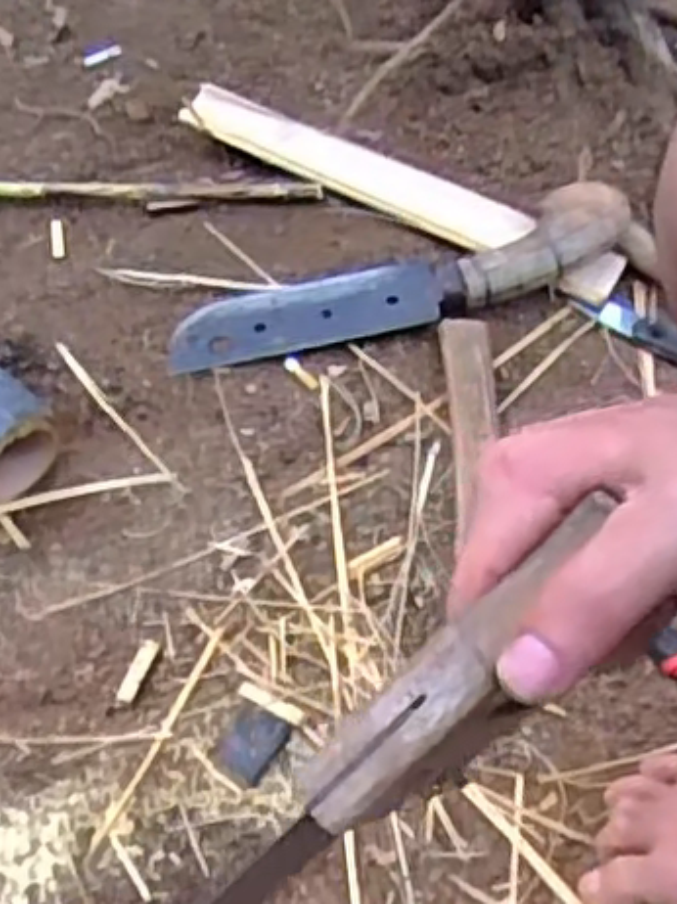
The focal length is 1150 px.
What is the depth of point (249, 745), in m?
0.695
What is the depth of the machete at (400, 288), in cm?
90.2
